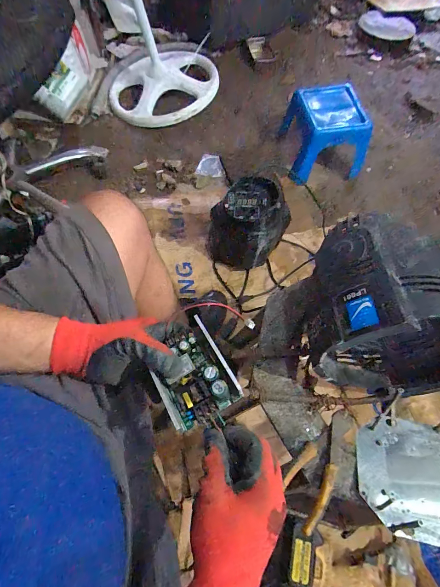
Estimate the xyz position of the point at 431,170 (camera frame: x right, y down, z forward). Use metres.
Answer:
(0.865, -0.503, 1.259)

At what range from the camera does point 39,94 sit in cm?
111.6

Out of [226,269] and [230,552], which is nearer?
[230,552]

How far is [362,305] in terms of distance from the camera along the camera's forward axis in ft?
1.142

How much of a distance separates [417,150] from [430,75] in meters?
0.608

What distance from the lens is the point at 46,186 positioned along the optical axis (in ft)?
3.556

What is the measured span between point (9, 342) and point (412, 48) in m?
2.319

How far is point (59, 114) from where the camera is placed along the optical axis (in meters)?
1.186

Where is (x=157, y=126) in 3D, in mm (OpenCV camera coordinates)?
(-259, -694, 1268)

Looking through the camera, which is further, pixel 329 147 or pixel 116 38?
pixel 116 38

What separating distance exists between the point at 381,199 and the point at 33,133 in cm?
137.5

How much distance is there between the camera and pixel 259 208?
0.804 m

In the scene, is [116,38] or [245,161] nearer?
[245,161]

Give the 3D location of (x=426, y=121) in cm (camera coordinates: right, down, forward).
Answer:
(95.8, -79.6, 142.4)

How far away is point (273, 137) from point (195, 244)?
0.595 m

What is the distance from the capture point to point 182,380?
350mm

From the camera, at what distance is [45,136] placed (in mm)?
1184

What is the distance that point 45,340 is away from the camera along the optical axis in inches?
13.05

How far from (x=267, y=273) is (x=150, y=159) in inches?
26.00

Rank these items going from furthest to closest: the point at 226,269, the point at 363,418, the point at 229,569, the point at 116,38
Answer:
the point at 116,38, the point at 226,269, the point at 363,418, the point at 229,569

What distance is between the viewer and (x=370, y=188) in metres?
1.230

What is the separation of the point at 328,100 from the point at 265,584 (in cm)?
141.6

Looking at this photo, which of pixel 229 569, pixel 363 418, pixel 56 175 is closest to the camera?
pixel 229 569
